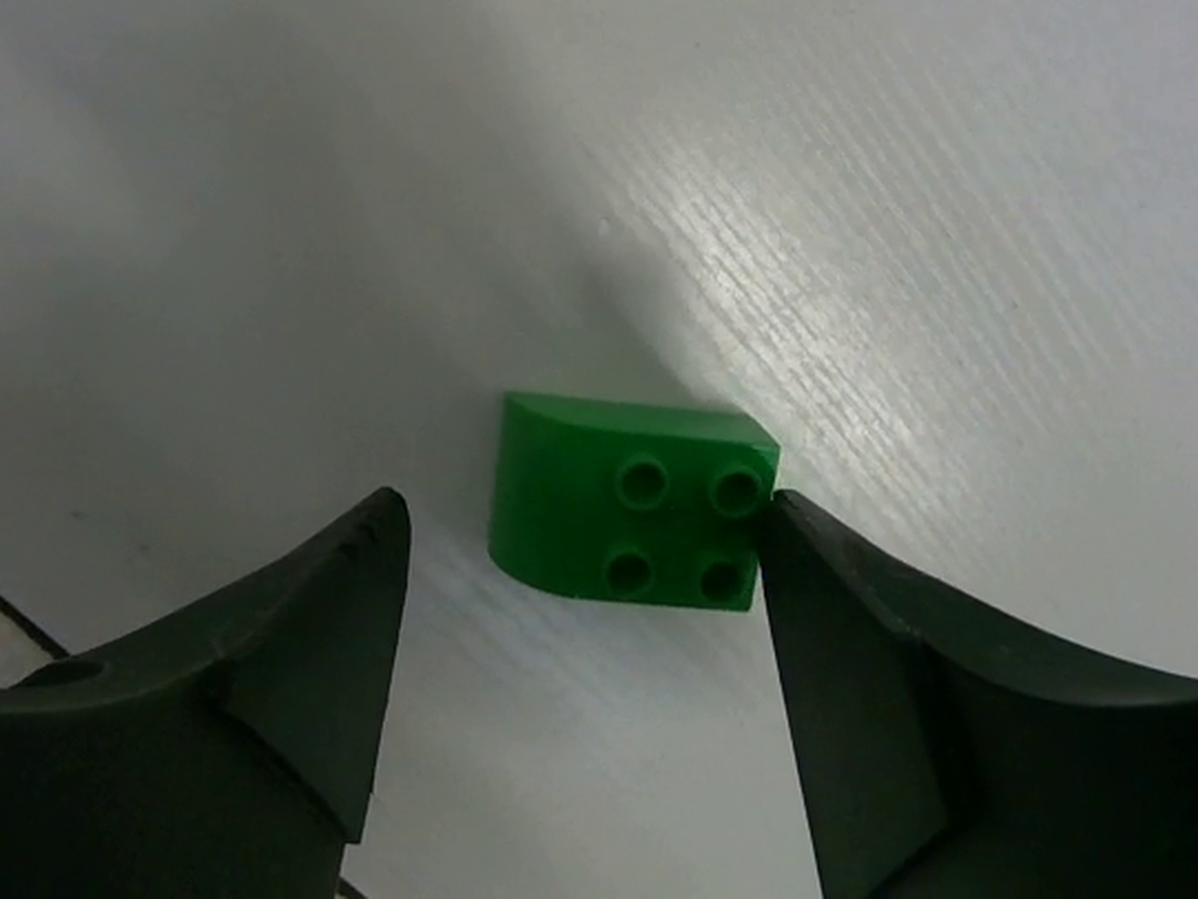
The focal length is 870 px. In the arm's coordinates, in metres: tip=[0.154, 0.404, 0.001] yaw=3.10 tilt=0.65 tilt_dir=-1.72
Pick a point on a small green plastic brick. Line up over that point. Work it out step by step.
Small green plastic brick: at (625, 501)
Spot straight below the gripper: (584, 510)
Error right in the picture ≈ 0.006 m
Error up in the picture ≈ 0.004 m
Picture right, in the arm's axes = (cos(yaw), sin(yaw)) = (cos(3.10), sin(3.10)) = (-0.999, 0.042)
Picture up, in the arm's axes = (-sin(yaw), cos(yaw)) = (-0.042, -0.999)
Move = error right · picture right + error up · picture up = 0.006 · (-0.999, 0.042) + 0.004 · (-0.042, -0.999) = (-0.006, -0.004) m
Target = tip + move = (0.154, 0.404) + (-0.006, -0.004) = (0.148, 0.400) m
Length of the move = √((-0.006)² + (-0.004)²) = 0.007 m
Lined up before moving (within 0.02 m)? 0.007 < 0.02, so yes
